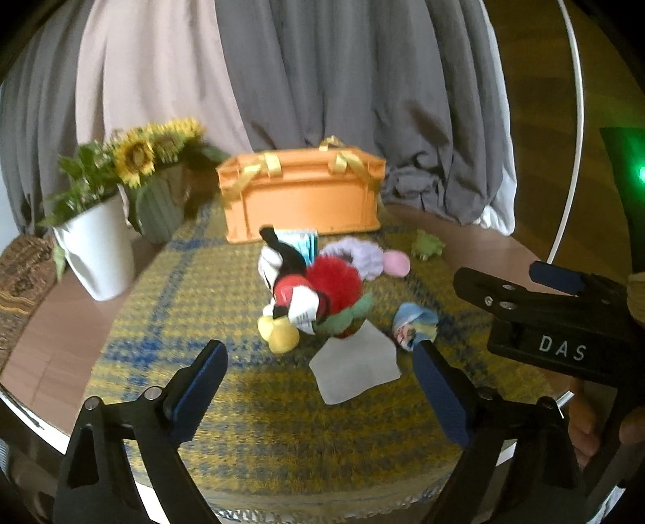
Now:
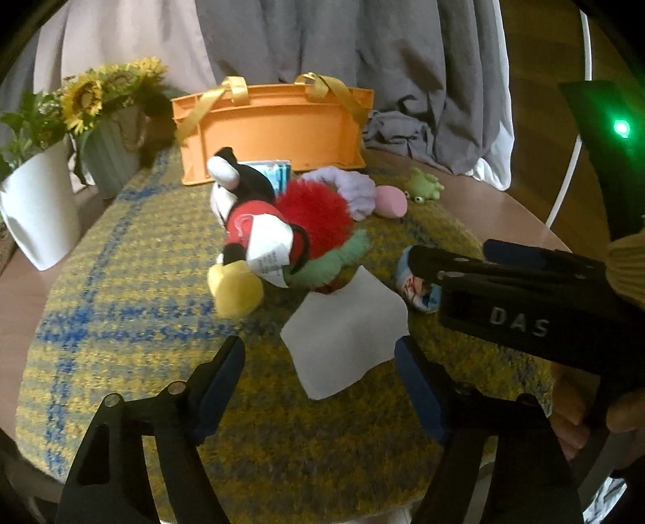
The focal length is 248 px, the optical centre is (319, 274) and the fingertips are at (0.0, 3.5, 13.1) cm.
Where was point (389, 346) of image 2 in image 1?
[383, 374]
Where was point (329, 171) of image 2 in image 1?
[346, 244]
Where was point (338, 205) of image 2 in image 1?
[351, 275]
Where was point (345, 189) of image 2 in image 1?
[358, 260]
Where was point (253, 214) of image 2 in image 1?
[292, 285]
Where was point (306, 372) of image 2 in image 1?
[325, 389]
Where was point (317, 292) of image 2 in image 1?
[335, 337]
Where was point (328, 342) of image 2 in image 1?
[340, 370]
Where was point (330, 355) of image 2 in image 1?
[340, 378]
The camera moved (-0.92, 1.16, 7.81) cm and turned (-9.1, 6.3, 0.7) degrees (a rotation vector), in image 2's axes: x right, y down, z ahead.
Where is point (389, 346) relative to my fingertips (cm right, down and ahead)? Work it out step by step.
In image 1: (383, 374)
Lens distortion: too large to triangulate
Depth by eye ≈ 14.2 cm
Right of the camera ≈ 4.3 cm
Down from the camera ≈ 4.4 cm
Offset = (right, down, depth) − fingertips = (4.3, 4.4, 14.2) − (0.0, 3.5, 13.1) = (4.3, 0.9, 1.1) cm
If I closed now, would that point be between the fingertips? maybe
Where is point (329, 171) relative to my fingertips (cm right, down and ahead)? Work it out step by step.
In image 1: (346, 244)
Lens distortion: too large to triangulate
Depth by eye ≈ 22.2 cm
Right of the camera ≈ 1.0 cm
Down from the camera ≈ -9.8 cm
Offset = (right, down, depth) − fingertips = (1.0, -9.8, 22.2) − (0.0, 3.5, 13.1) = (1.0, -13.3, 9.1) cm
If I closed now, would that point be between the fingertips? no
